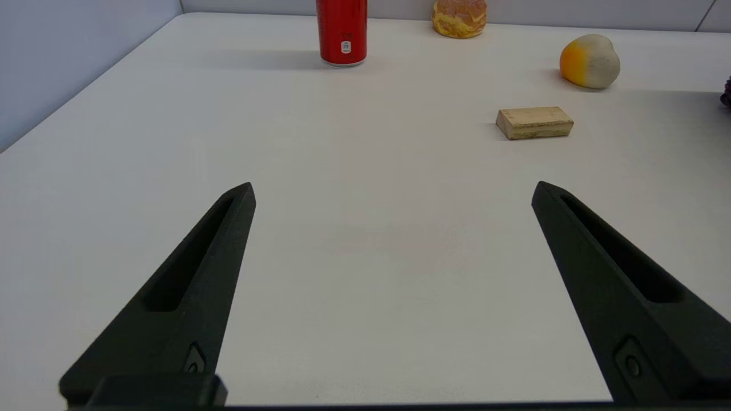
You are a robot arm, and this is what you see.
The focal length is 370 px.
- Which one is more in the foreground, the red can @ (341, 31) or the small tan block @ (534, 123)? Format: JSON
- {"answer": "small tan block"}
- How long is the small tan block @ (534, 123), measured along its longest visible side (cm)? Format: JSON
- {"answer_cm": 6.8}
